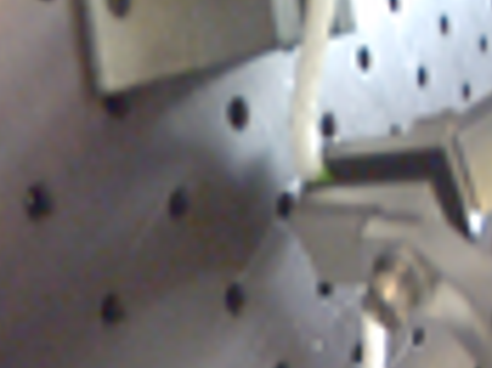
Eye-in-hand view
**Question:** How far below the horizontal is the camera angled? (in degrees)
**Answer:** 48

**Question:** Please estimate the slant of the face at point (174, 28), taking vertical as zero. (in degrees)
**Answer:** 88

